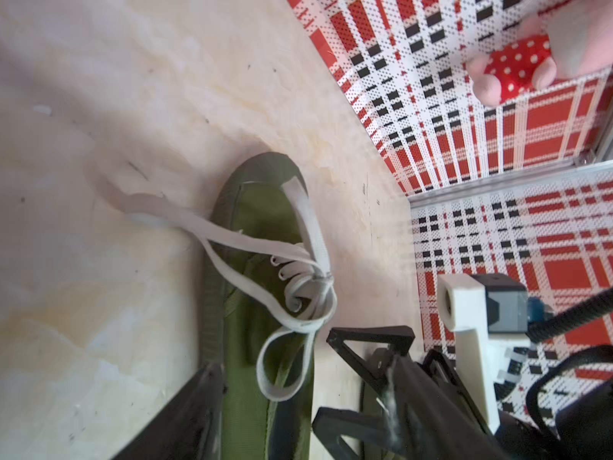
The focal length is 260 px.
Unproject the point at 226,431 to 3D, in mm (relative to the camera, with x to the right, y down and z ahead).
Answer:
(-44, 105, 144)

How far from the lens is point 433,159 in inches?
27.63

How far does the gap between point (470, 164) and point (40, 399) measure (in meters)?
0.856

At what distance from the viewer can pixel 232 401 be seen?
0.487 feet

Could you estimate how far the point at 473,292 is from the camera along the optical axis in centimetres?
16.9

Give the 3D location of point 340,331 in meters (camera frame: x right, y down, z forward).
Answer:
(0.034, 0.092, 0.253)

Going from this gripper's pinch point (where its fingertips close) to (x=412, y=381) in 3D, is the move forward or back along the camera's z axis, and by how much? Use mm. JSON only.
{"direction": "back", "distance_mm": 17}

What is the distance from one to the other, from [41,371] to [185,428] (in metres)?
0.094

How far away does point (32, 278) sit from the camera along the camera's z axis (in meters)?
0.117

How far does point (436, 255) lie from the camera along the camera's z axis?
2.609 ft

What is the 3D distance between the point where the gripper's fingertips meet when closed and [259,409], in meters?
0.086

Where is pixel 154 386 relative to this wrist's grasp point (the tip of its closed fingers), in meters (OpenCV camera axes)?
(-0.088, 0.035, 0.055)

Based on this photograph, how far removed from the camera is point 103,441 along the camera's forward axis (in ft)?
0.422

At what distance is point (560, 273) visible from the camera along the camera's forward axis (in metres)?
0.623

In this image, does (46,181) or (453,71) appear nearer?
(46,181)

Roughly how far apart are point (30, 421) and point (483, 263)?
2.830ft

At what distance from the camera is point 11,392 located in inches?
4.22

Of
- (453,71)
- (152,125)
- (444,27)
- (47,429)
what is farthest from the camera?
(453,71)

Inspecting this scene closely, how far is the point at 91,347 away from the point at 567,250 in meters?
0.897

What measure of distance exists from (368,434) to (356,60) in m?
0.533

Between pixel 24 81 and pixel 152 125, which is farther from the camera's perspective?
pixel 152 125

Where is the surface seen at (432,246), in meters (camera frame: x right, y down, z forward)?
(0.396, 0.048, 0.809)

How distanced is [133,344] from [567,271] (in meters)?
0.864

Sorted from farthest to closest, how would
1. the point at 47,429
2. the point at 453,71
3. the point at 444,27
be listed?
the point at 453,71 → the point at 444,27 → the point at 47,429

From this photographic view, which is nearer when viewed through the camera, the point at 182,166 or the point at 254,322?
the point at 254,322

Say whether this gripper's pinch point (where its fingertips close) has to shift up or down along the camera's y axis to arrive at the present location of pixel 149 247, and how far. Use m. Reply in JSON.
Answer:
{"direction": "up", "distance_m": 0.040}

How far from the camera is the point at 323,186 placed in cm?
36.1
